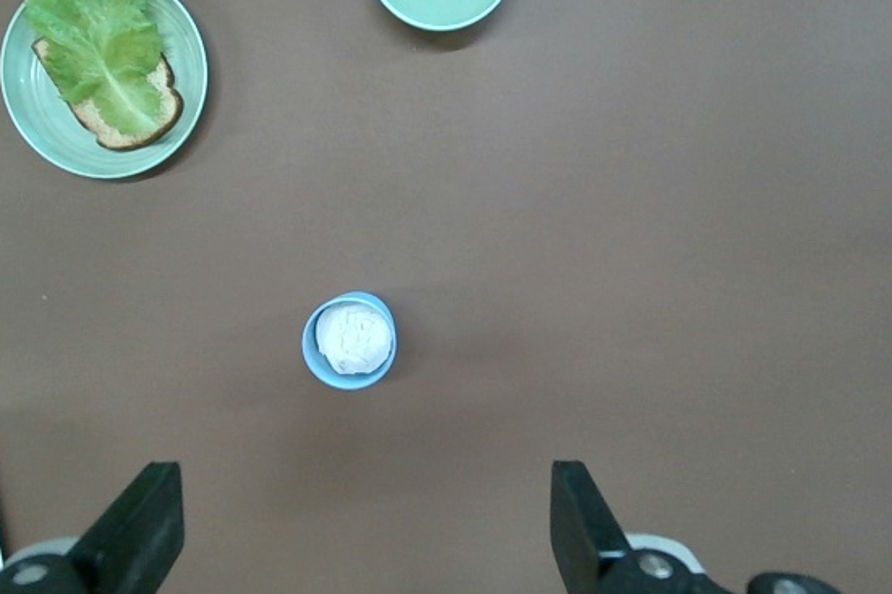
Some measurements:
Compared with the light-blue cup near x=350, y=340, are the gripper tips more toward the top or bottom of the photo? bottom
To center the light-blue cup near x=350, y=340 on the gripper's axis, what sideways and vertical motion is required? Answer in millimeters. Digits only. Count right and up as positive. (-41, -62)
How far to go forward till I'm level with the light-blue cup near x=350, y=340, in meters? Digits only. 0.39
